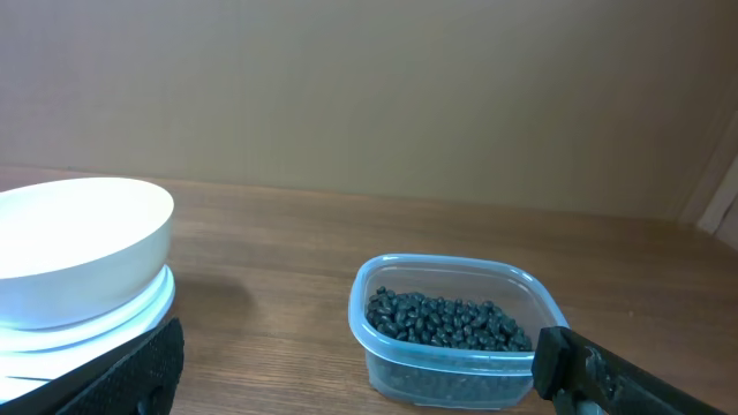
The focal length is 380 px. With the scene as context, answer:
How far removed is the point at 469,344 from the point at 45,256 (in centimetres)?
38.3

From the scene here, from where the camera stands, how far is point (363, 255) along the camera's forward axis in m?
0.466

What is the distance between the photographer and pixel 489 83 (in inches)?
21.66

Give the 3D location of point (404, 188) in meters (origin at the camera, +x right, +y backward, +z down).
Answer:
(0.065, -0.629, -0.031)

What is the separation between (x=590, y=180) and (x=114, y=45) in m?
0.771

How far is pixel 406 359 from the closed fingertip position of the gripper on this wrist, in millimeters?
163

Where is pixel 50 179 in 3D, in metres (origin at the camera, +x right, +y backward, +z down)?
(-0.511, -0.600, -0.045)

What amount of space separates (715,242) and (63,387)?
0.768m

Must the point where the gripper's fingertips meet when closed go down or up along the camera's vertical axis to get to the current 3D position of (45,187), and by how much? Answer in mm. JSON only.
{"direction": "up", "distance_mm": 53}

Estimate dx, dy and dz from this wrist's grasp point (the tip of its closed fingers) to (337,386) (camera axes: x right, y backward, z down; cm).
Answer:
(-2.2, -20.1, 10.8)

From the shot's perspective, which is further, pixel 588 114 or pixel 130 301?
pixel 588 114

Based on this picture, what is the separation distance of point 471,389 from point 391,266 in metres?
0.115

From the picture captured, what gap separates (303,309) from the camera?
373mm

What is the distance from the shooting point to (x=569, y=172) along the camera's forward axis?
60.1 cm

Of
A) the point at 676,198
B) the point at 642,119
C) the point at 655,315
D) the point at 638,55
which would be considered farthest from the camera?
the point at 676,198

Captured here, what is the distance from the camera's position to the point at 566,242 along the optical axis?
53.3cm

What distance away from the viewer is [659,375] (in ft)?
1.076

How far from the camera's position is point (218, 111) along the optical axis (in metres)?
0.590

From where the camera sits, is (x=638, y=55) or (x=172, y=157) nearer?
(x=638, y=55)

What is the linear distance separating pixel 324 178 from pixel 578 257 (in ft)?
1.293

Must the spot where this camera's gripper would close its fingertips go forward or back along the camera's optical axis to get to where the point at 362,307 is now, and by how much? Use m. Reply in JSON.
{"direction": "forward", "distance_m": 0.181}

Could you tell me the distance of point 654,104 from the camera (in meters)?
0.550

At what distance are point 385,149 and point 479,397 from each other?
408 mm

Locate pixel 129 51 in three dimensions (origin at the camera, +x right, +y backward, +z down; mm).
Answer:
(-355, -558, -234)

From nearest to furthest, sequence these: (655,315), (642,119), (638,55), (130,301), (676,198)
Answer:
(130,301)
(655,315)
(638,55)
(642,119)
(676,198)

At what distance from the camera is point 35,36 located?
555mm
